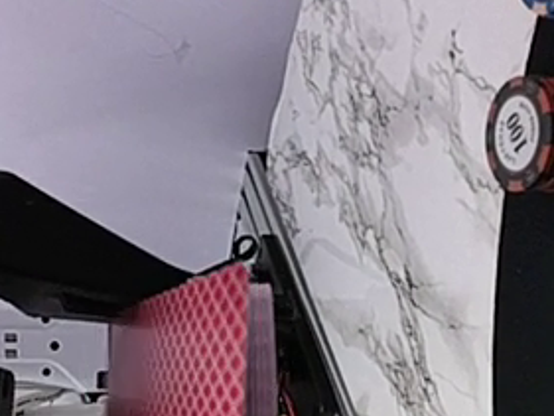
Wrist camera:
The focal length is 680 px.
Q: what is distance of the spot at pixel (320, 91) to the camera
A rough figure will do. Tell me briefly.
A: Estimated at 48 centimeters.
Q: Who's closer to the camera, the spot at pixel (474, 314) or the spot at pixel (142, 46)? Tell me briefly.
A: Looks like the spot at pixel (474, 314).
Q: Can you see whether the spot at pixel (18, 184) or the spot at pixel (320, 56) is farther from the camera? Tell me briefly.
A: The spot at pixel (320, 56), it's more distant.
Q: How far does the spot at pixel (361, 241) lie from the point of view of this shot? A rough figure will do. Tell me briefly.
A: Estimated at 40 centimeters.
